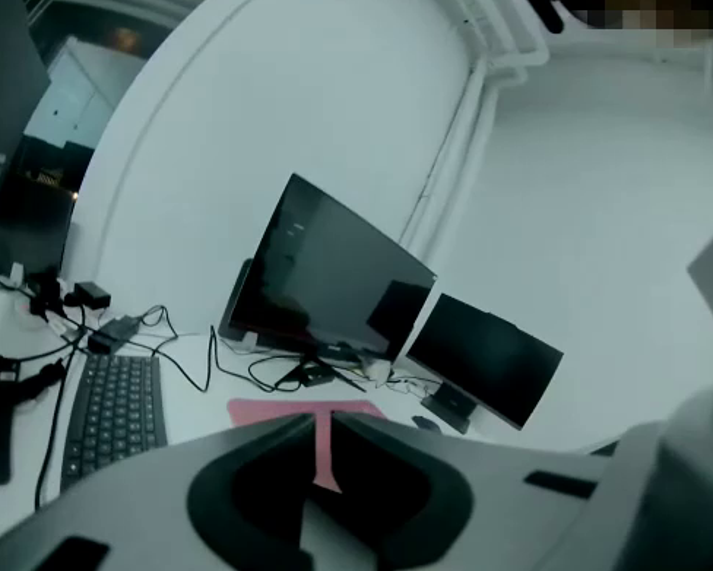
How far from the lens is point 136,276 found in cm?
40.9

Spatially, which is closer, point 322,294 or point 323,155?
point 322,294

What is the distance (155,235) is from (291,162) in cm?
43.7

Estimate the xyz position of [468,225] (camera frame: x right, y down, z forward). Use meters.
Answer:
(0.674, -0.366, 1.272)

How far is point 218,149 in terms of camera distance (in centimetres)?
47.2

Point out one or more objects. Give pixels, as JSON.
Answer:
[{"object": "mat", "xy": [328, 450]}]

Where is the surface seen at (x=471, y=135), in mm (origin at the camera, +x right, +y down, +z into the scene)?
(691, -892, 1131)

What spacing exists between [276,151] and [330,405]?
0.72 m

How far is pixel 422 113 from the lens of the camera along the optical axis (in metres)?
0.88

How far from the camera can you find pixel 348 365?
0.80m

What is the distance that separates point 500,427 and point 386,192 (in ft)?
3.69

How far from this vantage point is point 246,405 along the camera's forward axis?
343mm

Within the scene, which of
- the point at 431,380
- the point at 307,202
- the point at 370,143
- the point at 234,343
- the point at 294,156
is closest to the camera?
the point at 307,202

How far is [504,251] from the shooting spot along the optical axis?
1.10m

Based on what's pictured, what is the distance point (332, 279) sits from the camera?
545mm

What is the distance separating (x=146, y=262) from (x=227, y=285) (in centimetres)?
23.4

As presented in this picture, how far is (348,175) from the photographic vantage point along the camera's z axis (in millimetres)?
748

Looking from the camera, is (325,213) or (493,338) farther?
(493,338)
